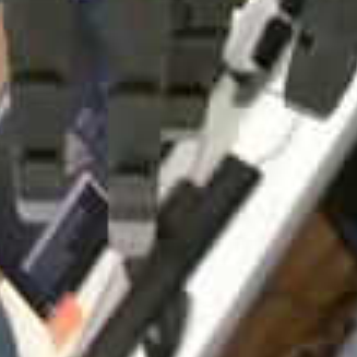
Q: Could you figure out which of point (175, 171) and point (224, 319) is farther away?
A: Point (175, 171).
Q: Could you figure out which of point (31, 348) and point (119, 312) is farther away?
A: Point (31, 348).
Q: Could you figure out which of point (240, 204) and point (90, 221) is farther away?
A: Point (90, 221).
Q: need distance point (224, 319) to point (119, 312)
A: ~30.8 cm.
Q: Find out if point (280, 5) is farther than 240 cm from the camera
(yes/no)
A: No.
